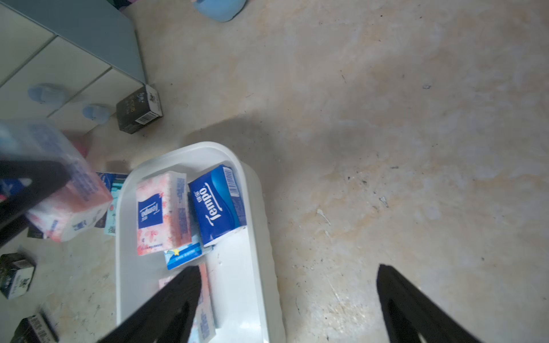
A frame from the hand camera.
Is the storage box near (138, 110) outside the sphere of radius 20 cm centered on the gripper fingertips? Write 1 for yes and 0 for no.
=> 1
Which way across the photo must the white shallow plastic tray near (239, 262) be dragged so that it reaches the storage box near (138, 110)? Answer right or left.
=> left
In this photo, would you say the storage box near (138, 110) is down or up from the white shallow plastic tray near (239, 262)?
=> up
